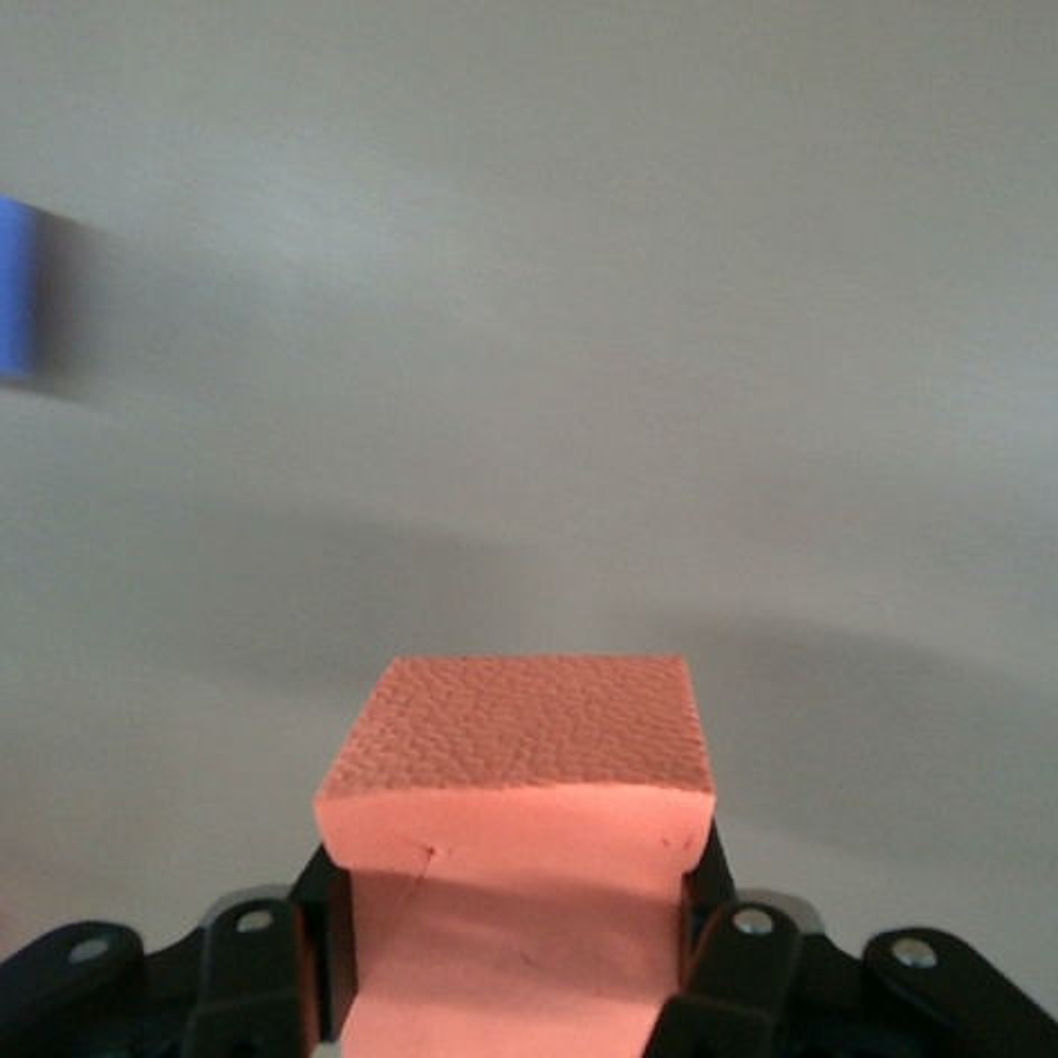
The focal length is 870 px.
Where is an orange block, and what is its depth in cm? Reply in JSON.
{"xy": [516, 805], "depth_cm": 13.2}
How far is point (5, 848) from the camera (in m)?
0.354
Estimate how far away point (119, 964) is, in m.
0.105
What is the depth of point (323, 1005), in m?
0.121
